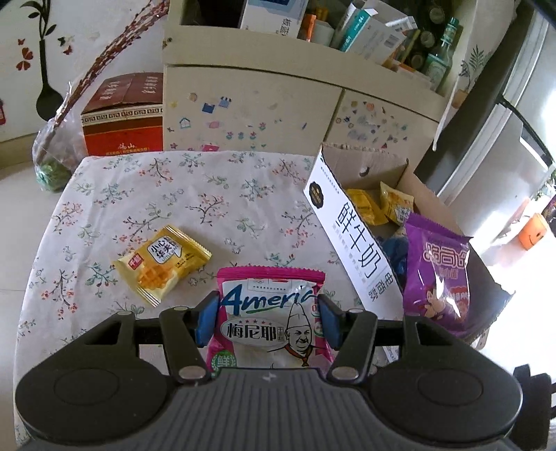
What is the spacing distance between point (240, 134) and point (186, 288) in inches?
10.25

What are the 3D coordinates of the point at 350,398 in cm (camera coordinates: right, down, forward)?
(1.9, 3.8, 5.1)

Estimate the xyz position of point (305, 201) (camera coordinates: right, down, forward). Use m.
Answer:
(0.051, -0.052, 0.363)

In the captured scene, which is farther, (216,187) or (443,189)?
(443,189)

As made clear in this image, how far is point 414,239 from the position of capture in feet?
0.680

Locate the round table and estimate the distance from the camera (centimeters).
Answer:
(209, 194), 33.3 centimeters

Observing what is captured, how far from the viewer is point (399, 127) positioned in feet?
1.393

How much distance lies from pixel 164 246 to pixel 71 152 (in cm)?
66.6

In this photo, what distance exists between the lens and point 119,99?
445 millimetres

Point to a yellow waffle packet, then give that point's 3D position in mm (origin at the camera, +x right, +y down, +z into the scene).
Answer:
[162, 265], at (-106, 27, 239)

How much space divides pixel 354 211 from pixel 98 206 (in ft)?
1.034

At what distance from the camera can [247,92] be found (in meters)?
0.331

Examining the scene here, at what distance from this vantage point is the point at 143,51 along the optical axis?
542 mm

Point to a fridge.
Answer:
(504, 115)

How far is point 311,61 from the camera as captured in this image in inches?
12.09

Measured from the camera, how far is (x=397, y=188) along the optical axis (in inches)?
16.75

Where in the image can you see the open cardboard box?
(351,243)

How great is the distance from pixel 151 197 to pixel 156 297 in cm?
15.2

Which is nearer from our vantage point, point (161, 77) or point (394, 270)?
point (394, 270)

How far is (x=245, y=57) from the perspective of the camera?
288mm

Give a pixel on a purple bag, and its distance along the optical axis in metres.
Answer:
[440,278], 0.191 metres

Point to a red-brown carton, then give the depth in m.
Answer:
(125, 115), 0.456 m

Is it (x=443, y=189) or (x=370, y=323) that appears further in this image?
(x=443, y=189)
